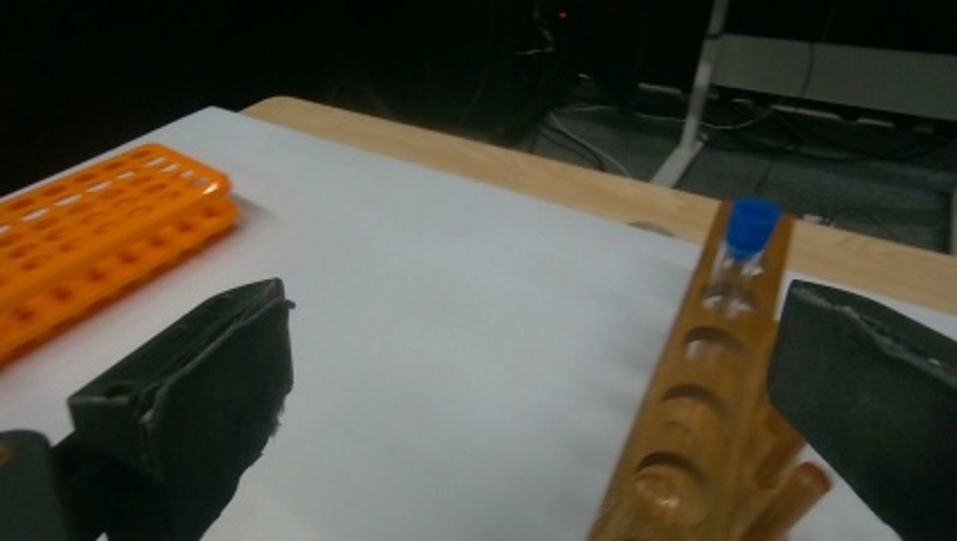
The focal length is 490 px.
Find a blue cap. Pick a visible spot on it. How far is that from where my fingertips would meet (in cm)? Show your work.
Where the fingertips would meet: at (516, 298), depth ≈ 11.2 cm
Blue cap: at (754, 213), depth ≈ 17.8 cm
Ahead = object depth - fingertip depth = 17.8 - 11.2 = 6.6 cm
Right of the fingertips ≈ 9.2 cm
Down from the fingertips ≈ -2.7 cm
Distance = √(ahead² + right² + down²) = √(6.6² + 9.2² + (-2.7)²) = 11.6 cm
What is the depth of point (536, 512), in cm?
22.4
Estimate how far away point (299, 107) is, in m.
0.647
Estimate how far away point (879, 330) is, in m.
0.064
